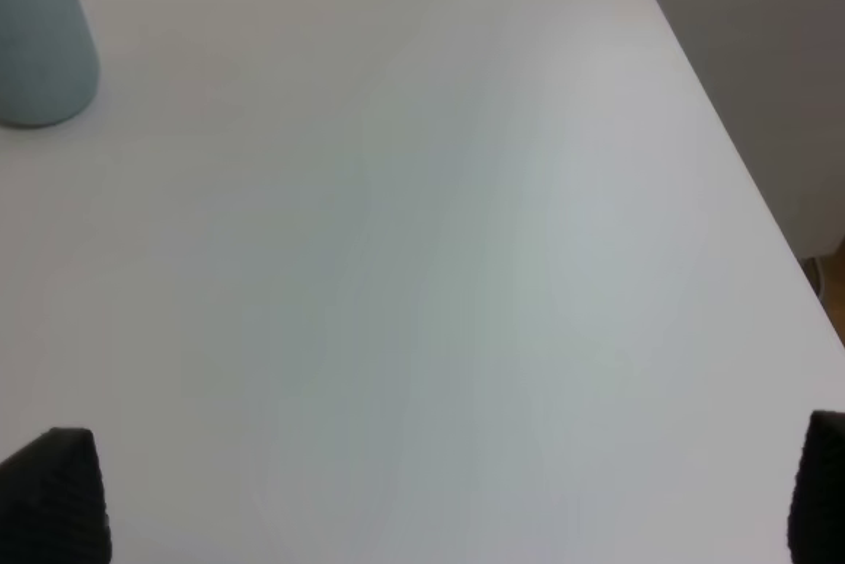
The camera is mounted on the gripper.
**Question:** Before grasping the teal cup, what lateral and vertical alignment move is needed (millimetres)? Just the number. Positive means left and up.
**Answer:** [182, 13]

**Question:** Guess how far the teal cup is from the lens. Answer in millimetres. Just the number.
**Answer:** 423

